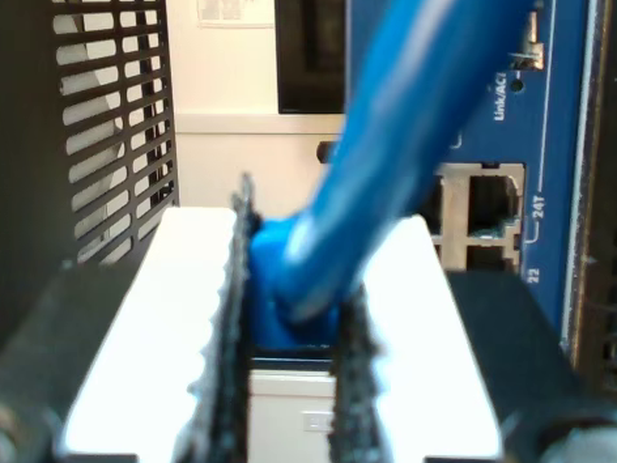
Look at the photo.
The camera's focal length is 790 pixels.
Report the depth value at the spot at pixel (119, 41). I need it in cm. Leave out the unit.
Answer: 46.1
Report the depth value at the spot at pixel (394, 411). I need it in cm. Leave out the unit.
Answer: 6.9
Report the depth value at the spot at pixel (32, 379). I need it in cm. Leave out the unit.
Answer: 7.3
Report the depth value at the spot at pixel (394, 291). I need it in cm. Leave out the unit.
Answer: 8.9
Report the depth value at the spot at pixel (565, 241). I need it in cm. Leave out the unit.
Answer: 16.1
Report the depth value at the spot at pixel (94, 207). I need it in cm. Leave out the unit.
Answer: 43.3
